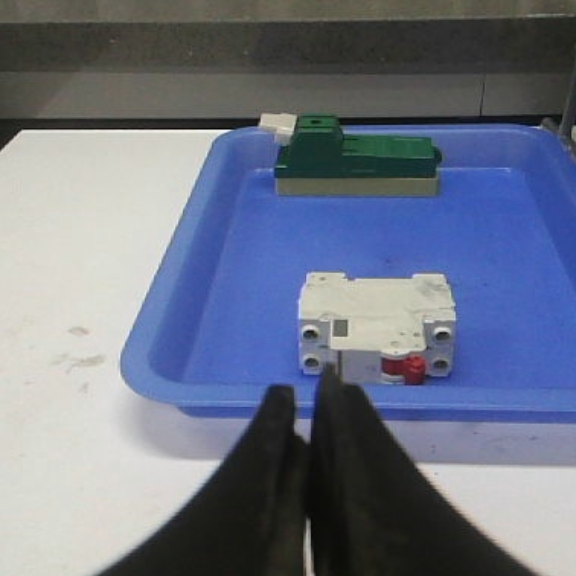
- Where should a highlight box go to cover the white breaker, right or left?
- Right.
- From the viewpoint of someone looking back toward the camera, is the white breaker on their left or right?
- Left.
